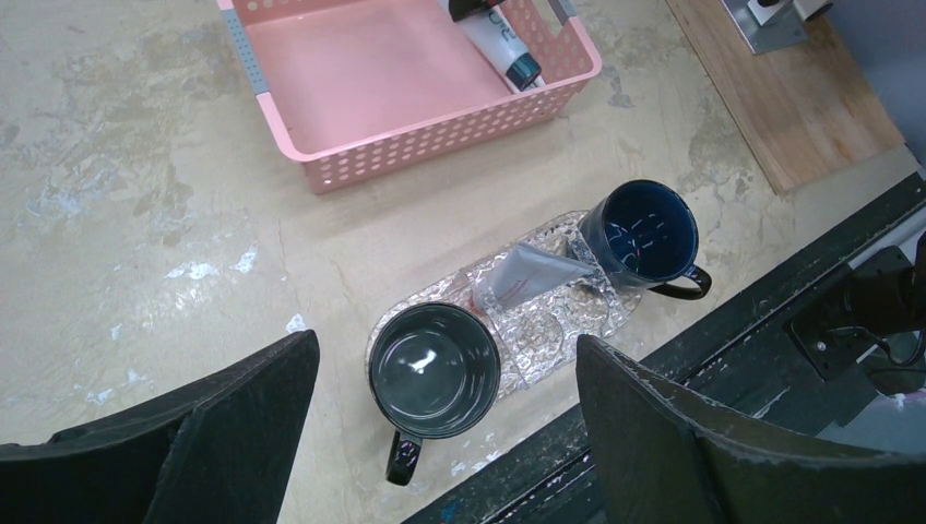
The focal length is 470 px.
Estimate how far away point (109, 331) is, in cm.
36.1
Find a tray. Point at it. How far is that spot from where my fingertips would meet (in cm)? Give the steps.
Where the fingertips would meet: pixel (445, 342), depth ≈ 14.8 cm
Tray: pixel (380, 92), depth ≈ 46.6 cm
Ahead = object depth - fingertip depth = 46.6 - 14.8 = 31.8 cm
Right of the fingertips ≈ -8.1 cm
Down from the fingertips ≈ -19.5 cm
Total distance = sqrt(ahead^2 + right^2 + down^2) = sqrt(31.8^2 + (-8.1)^2 + (-19.5)^2) = 38.2 cm
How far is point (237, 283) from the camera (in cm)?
39.1
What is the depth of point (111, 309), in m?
0.37
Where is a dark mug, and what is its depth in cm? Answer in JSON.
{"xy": [638, 228], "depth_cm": 44.9}
